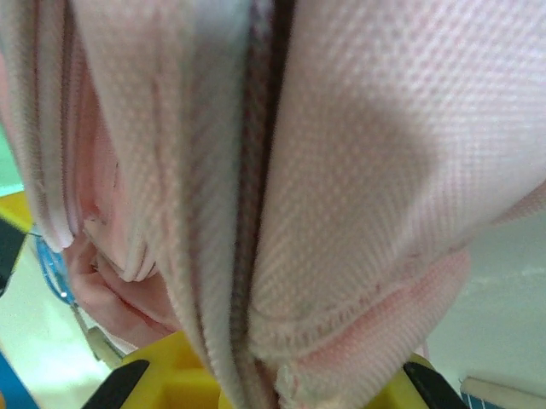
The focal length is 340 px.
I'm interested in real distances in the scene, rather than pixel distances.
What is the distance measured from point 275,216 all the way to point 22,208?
10.73 inches

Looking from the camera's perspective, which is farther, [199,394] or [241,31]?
[199,394]

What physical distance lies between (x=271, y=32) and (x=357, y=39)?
1.1 centimetres

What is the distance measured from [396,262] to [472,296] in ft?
0.309

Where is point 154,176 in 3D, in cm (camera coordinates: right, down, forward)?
(-1.7, -0.4, 4.8)

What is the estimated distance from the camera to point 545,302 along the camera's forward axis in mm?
116

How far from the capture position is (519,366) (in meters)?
0.132

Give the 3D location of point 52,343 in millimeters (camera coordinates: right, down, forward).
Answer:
(-441, 281, 668)

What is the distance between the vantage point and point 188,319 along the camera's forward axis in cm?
5.6

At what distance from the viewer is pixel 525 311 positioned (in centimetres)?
12.1

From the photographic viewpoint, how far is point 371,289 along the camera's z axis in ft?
0.198

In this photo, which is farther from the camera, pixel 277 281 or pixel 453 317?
pixel 453 317

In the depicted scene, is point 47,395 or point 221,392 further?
point 47,395

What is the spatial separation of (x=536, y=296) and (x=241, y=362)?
0.372ft

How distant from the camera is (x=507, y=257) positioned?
11.7cm

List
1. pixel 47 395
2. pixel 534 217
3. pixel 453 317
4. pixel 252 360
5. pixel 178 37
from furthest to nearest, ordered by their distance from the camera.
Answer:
pixel 47 395
pixel 453 317
pixel 534 217
pixel 252 360
pixel 178 37

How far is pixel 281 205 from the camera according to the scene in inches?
2.06

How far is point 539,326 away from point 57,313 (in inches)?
31.82

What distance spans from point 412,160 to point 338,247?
0.058 ft

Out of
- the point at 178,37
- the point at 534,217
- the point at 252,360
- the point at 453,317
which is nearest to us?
the point at 178,37

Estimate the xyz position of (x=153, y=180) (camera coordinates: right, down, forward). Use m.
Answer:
(-0.017, -0.003, 0.048)

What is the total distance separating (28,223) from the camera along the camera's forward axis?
248 mm

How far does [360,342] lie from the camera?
59mm
